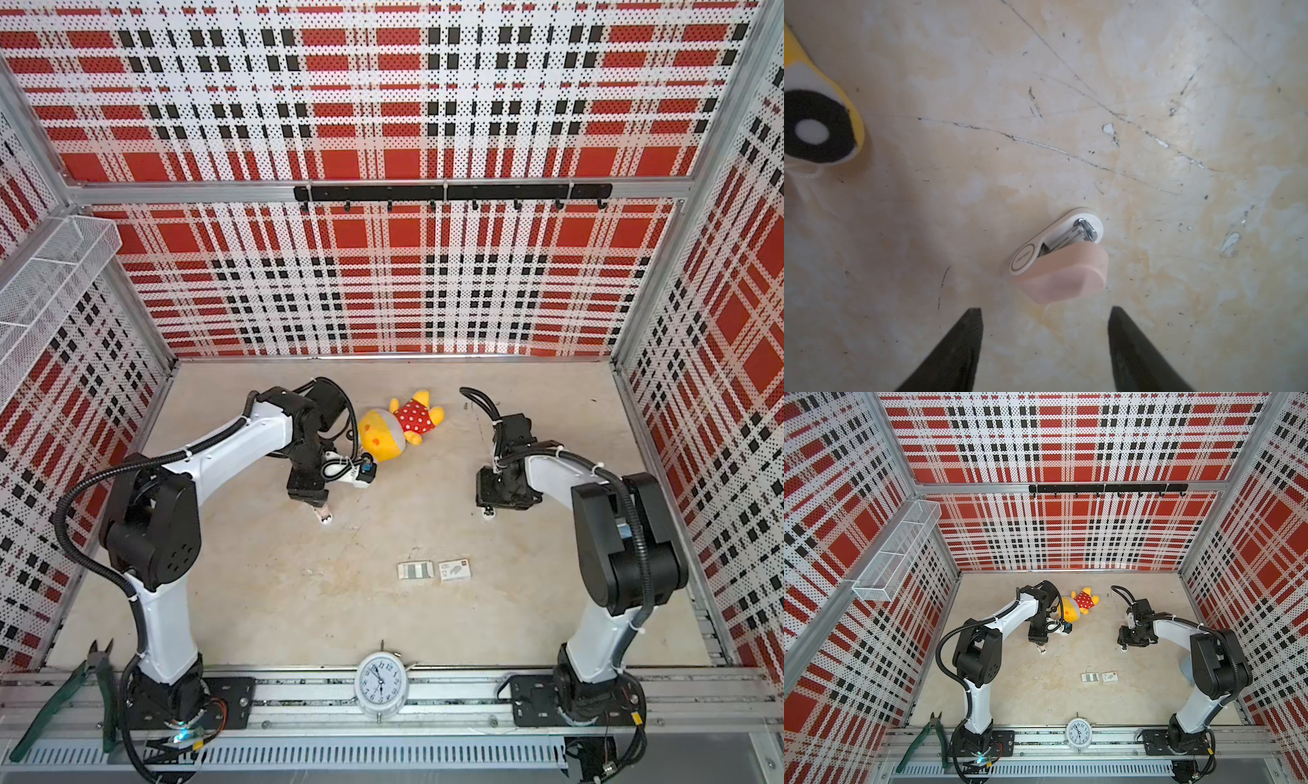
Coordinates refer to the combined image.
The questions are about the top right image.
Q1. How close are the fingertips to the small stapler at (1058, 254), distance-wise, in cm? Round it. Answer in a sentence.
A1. The straight-line distance between the gripper tips and the small stapler at (1058, 254) is 4 cm.

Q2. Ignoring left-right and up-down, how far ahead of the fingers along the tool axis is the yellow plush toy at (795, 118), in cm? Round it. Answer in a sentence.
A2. Moving straight along its axis, the tool tip reaches the level of the yellow plush toy at (795, 118) after 3 cm.

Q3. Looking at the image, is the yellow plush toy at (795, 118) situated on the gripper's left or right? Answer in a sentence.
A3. To reach the yellow plush toy at (795, 118), the hand has to go left.

